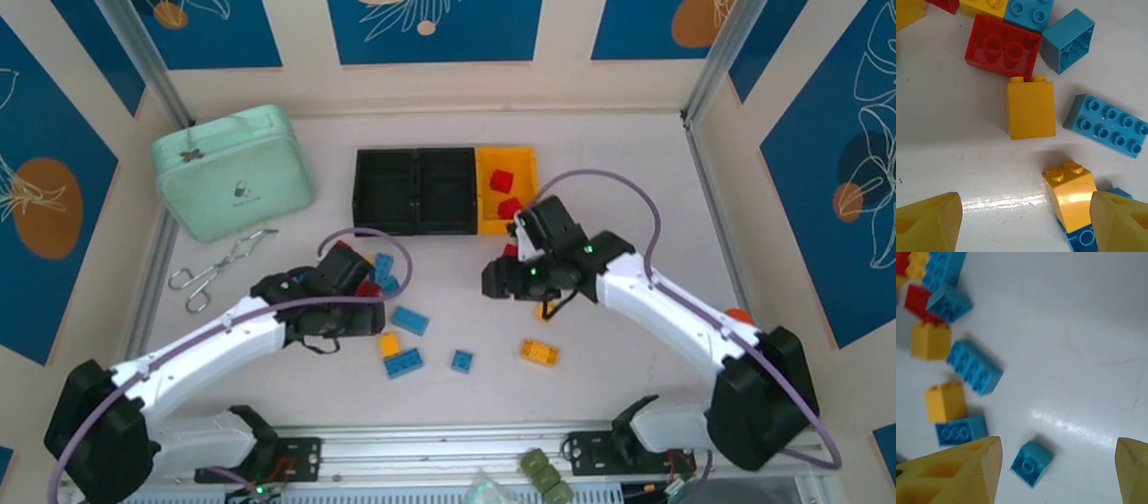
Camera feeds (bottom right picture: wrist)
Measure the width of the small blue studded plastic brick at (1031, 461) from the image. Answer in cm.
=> 3.1
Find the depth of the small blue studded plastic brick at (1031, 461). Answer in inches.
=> 8.7
